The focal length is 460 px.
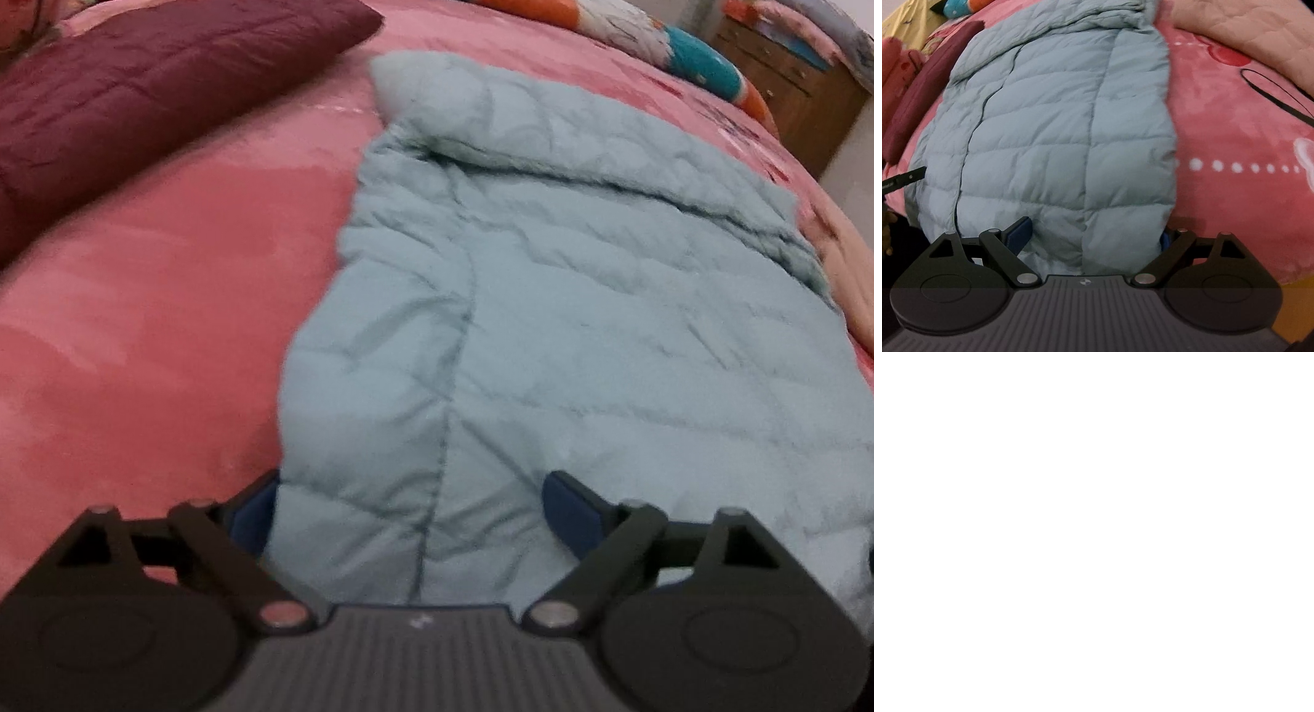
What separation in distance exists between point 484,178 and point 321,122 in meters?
0.141

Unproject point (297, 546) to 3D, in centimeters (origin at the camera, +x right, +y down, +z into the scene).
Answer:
(-3.8, 5.3, 11.5)

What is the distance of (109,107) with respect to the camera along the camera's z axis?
181mm

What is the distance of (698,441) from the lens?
6.22 inches

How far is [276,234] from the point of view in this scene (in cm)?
21.4

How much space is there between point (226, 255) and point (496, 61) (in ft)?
1.497

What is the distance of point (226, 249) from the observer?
0.657 ft

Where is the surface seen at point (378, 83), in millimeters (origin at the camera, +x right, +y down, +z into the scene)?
(-42, -206, 303)

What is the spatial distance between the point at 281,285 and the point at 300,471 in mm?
99

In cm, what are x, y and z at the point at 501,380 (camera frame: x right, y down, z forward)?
(2.2, 0.8, 15.8)

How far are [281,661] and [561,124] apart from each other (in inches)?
13.15

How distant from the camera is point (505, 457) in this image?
0.140m

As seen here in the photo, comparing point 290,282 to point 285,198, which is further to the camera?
point 285,198

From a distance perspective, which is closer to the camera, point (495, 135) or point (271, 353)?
point (271, 353)

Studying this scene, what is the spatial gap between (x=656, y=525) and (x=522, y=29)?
832 millimetres

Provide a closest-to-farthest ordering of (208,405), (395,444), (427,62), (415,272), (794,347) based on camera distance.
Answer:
(395,444) < (208,405) < (415,272) < (794,347) < (427,62)

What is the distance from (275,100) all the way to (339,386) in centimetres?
30.0

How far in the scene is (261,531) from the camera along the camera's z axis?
0.368 feet

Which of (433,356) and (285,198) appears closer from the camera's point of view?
(433,356)

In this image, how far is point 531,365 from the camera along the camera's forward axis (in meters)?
0.166

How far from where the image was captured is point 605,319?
0.197 meters

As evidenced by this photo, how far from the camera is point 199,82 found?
0.230 metres

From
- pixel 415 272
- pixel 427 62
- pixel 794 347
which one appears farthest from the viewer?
pixel 427 62
